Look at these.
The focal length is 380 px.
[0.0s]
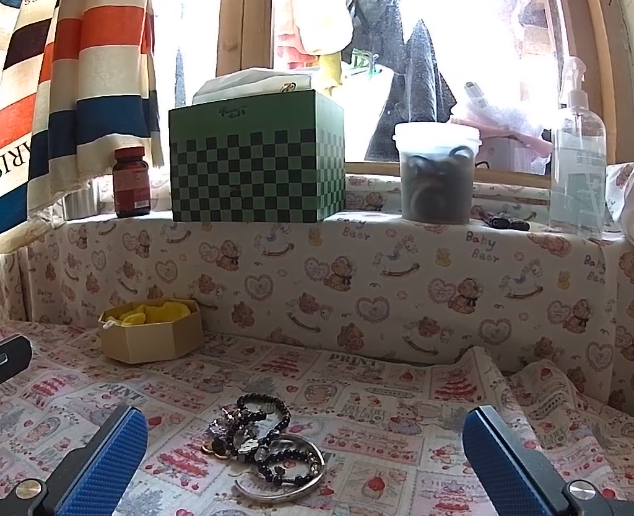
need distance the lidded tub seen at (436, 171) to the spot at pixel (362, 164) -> 186 millimetres
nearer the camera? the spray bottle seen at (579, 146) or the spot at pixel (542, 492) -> the spot at pixel (542, 492)
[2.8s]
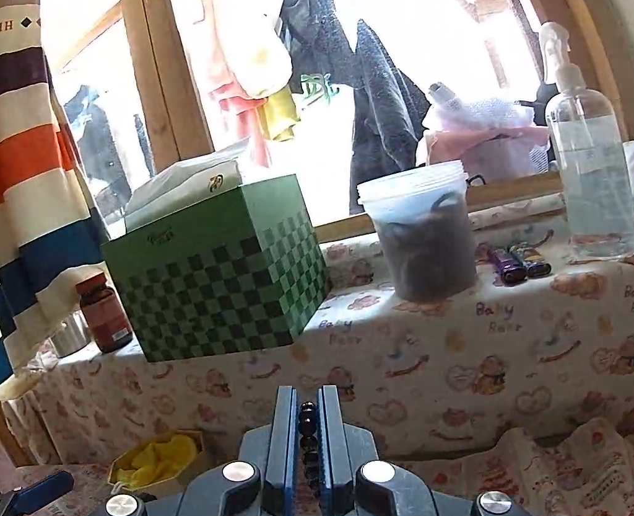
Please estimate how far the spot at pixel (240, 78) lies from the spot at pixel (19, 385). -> 710 millimetres
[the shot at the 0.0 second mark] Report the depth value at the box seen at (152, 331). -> 356 millimetres
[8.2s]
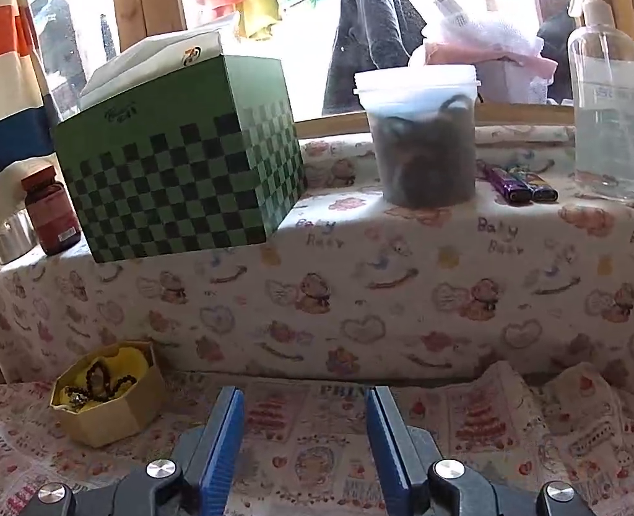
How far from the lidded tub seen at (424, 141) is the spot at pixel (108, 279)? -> 316 millimetres
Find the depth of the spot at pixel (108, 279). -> 342 millimetres
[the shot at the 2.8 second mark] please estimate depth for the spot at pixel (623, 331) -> 235 millimetres
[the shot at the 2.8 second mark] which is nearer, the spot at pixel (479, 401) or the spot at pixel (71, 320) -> the spot at pixel (479, 401)
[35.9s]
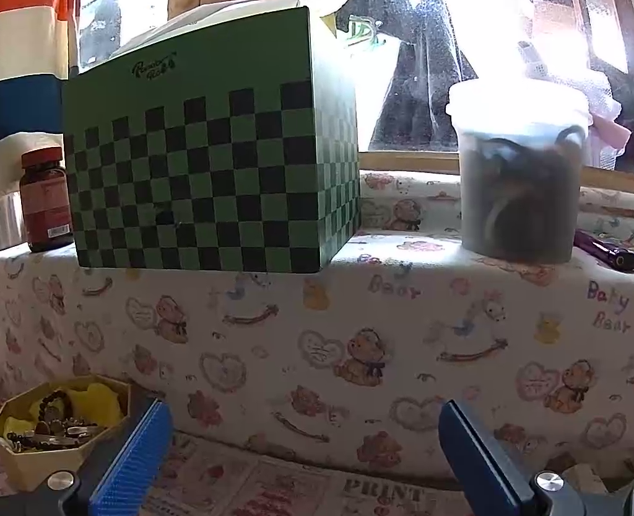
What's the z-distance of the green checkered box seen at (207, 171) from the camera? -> 185 millimetres
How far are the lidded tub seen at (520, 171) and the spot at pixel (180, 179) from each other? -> 186 millimetres
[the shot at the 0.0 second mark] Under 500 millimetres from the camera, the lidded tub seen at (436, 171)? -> yep
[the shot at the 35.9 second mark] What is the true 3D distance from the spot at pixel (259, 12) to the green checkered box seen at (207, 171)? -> 108 millimetres
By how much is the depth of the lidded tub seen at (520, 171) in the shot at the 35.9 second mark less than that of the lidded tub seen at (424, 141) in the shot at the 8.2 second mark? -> 65 millimetres
